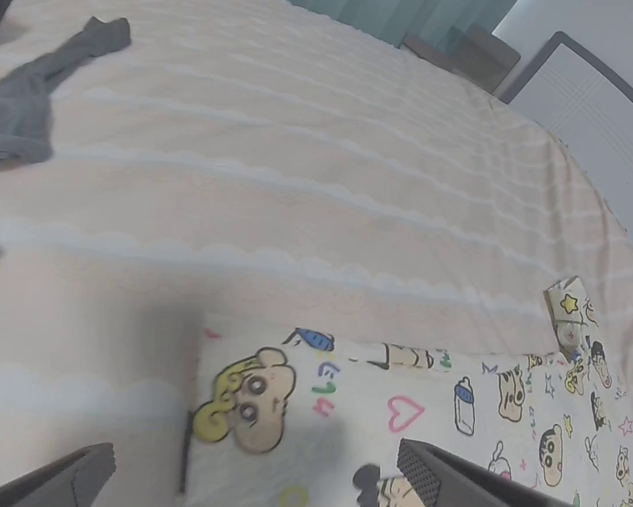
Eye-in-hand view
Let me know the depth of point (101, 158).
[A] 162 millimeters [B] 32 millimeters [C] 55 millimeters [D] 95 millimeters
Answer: A
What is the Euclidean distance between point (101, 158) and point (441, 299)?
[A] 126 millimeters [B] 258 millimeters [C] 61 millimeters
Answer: B
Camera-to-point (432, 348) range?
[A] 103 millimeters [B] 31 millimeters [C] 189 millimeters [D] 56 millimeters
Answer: C
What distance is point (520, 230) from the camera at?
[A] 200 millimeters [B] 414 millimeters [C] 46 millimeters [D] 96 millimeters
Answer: B
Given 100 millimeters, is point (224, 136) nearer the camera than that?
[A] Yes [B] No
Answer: B
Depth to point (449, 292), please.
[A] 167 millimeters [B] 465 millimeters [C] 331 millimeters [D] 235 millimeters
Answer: D
